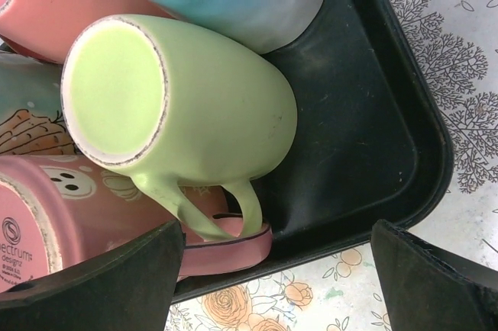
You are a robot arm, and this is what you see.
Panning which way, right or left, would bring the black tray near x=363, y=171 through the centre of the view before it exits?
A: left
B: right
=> B: right
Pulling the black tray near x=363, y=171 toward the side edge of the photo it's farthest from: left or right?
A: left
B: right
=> A: left
